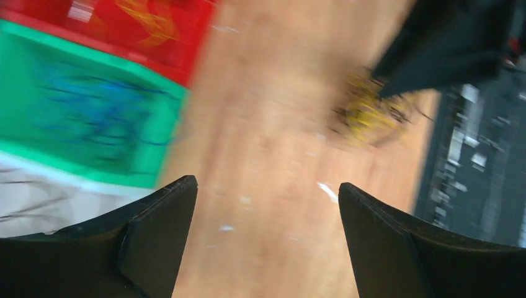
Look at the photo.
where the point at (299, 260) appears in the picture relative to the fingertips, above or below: below
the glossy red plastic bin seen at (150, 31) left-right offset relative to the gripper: 15.1 cm to the left
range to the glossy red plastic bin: 33.2 cm
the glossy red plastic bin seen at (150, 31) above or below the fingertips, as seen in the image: above
